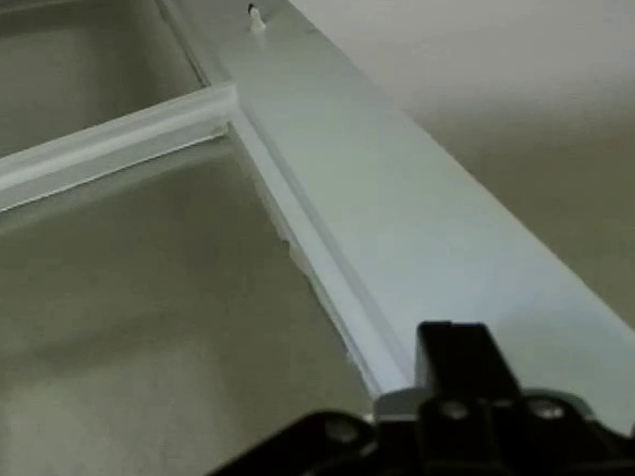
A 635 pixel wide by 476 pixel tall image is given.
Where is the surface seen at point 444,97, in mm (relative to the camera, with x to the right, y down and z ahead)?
(105, -116, 668)

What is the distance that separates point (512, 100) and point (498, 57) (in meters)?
0.083

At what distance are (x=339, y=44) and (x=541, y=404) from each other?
0.678 m

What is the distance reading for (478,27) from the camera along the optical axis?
2.555 feet

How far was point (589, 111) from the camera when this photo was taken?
632 millimetres

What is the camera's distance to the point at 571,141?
1.959 ft

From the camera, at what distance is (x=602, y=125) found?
612 millimetres

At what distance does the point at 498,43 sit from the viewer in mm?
747

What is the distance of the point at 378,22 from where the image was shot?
0.806m

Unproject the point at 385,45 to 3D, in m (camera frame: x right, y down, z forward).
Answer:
(0.063, -0.181, 0.761)

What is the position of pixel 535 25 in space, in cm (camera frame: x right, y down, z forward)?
(20.8, -20.3, 77.4)

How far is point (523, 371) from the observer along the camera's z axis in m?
0.170

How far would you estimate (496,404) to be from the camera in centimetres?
13.2

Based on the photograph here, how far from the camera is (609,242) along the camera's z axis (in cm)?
49.8
